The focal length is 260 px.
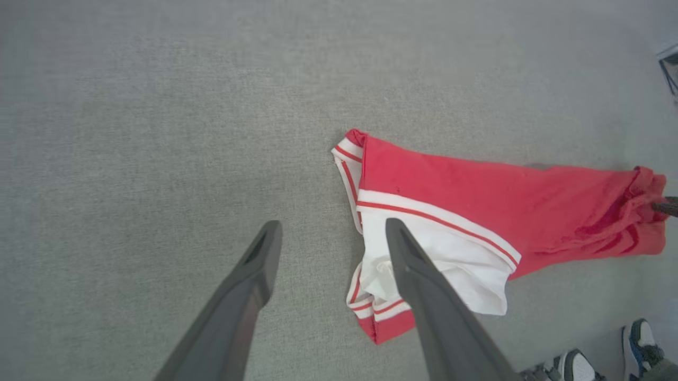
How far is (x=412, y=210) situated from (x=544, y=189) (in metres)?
0.17

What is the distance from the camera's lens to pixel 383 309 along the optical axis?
8.12 inches

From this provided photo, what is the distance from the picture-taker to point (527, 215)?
0.27 metres

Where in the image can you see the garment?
(476,186)

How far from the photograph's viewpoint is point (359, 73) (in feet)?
0.84

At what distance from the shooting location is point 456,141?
265mm

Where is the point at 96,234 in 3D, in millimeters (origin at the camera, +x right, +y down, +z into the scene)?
(-173, 37, 180)

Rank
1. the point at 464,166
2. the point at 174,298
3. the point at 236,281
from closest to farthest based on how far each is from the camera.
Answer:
the point at 236,281 → the point at 174,298 → the point at 464,166

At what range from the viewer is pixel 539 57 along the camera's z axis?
0.33 m

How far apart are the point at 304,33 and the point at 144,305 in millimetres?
267

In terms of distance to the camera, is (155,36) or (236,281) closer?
(236,281)

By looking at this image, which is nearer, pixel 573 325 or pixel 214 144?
pixel 214 144

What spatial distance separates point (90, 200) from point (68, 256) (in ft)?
0.14

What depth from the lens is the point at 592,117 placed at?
0.33 m

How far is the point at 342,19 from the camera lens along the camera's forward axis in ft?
0.88

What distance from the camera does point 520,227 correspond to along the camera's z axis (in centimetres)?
26.1

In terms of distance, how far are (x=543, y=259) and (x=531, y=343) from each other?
9.1cm

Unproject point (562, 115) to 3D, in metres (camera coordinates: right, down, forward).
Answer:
(0.282, -0.085, 0.315)
